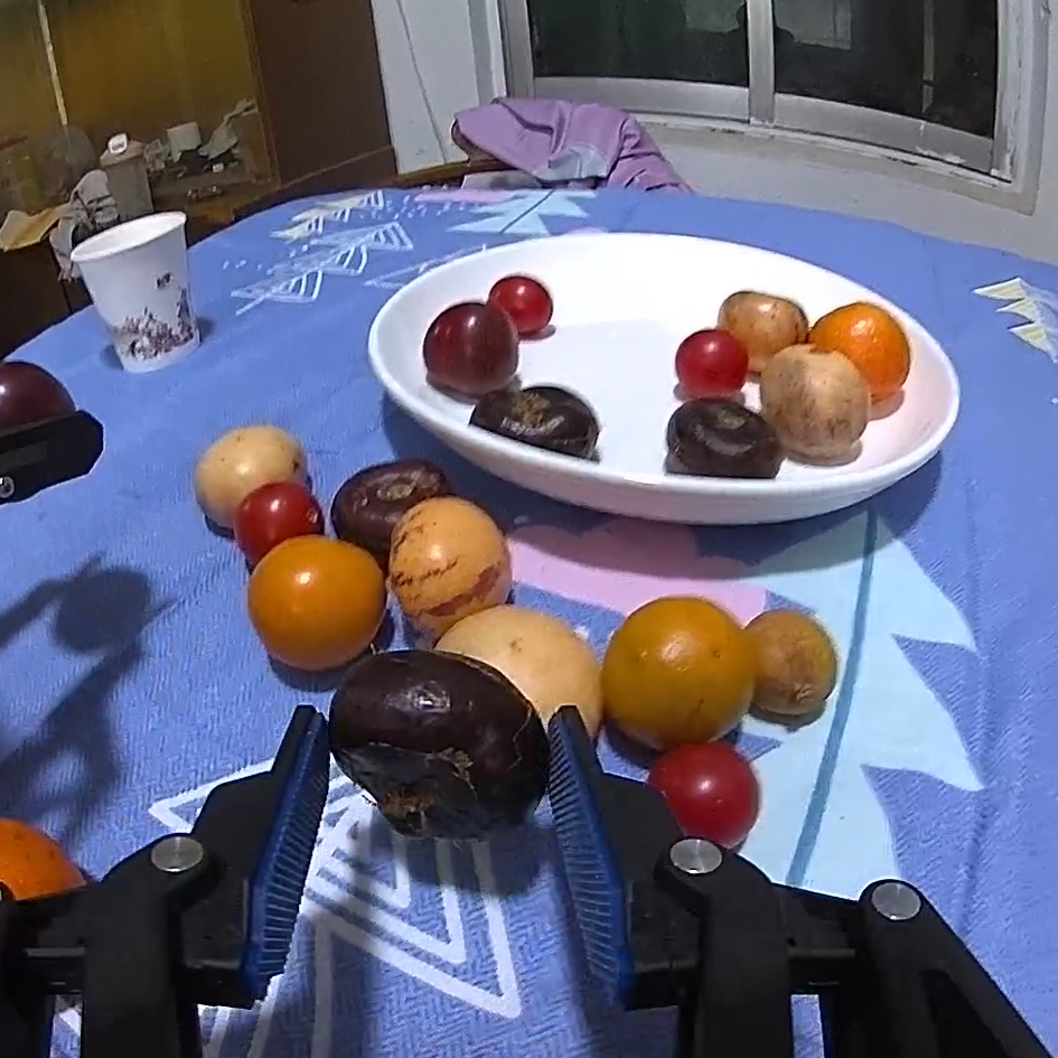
Q1. Which side of the paper cup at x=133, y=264 is the inner side, facing the wrinkled dark fruit at x=438, y=735, in the image, left or right?
A1. Right

Q2. Scrolling through this picture from its lower end, which of the orange at x=681, y=668 or the paper cup do you come across first?
A2. The orange

Q3. Is the red tomato at x=705, y=779's pixel column index in the image higher than the paper cup's?
A3. Yes

Q4. If the wrist rolled 180 degrees so the camera is upside down, would the orange at x=681, y=668 show up to the right or left of the wrinkled dark fruit at x=438, y=735?
A4. Left

Q5. Which way should the camera pan to bring the red tomato at x=705, y=779 to the centre of the view, right or left?
A5. Right

Q6. If the items were numbered upward starting from the bottom of the picture, which of the paper cup or the orange at x=681, y=668 gets the smaller number?
A6. The orange

